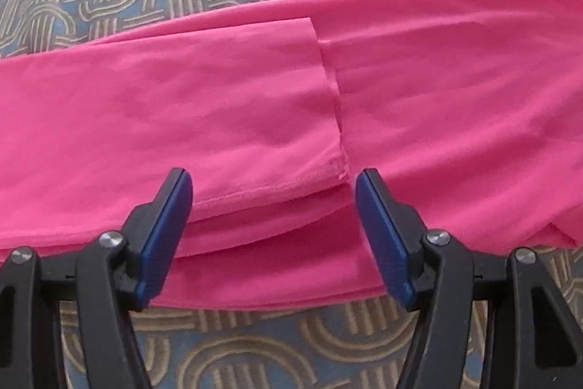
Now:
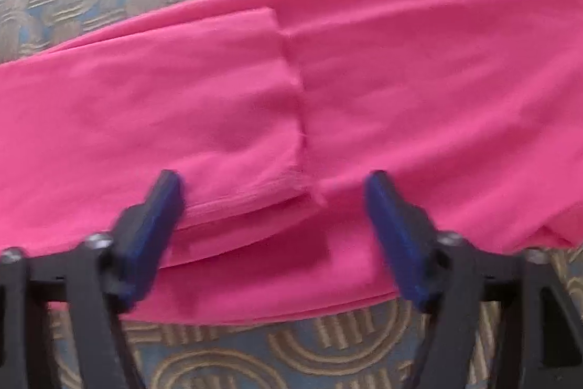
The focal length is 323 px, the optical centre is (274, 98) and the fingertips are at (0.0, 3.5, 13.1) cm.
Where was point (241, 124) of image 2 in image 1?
[284, 121]
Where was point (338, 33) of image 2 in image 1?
[371, 44]
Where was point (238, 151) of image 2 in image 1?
[282, 144]
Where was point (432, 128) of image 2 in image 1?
[454, 133]
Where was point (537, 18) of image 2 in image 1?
[546, 38]
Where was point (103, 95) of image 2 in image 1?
[147, 88]
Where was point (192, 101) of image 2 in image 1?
[238, 98]
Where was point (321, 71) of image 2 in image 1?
[356, 77]
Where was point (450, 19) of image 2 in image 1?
[467, 37]
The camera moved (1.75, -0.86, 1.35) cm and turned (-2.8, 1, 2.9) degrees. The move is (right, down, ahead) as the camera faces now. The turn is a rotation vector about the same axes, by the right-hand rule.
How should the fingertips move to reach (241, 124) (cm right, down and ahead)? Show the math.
In image 1: (284, 121)
Lens distortion: small
Corrected for the turn = (284, 121) rotated by (2.8, -1, -2.9) degrees = (279, 105)
Disparity in x = 279 - 241 = 38 px
Pixels from centre = 279 - 274 = 5 px
Depth = (focal length * move right - pixels from centre * move ahead) / disparity = (323 * 1.75 - 5 * 1.35) / 38 = (565.25 - 6.75) / 38 = 558.5 / 38 = 14.7 cm
Right of the camera = (x - centre x) * depth / focal length = (241 - 274) * 14.7 / 323 = -1.5 cm
Down from the camera = (y - centre y) * depth / focal length = (124 - 98) * 14.7 / 323 = 1.2 cm
Offset = (right, down, depth) - fingertips = (-1.5, 1.2, 14.7) - (0.0, 3.5, 13.1) = (-1.5, -2.3, 1.6) cm
Would the fingertips close on that exact spot? no
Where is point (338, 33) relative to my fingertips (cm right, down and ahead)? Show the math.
In image 1: (371, 44)
Lens distortion: too large to triangulate
Estimated depth: about 16.9 cm
Right of the camera = (x - centre x) * depth / focal length = (338 - 274) * 16.9 / 323 = 3.3 cm
Down from the camera = (y - centre y) * depth / focal length = (33 - 98) * 16.9 / 323 = -3.4 cm
Offset = (right, down, depth) - fingertips = (3.3, -3.4, 16.9) - (0.0, 3.5, 13.1) = (3.3, -6.9, 3.8) cm
Would the fingertips close on that exact spot? no
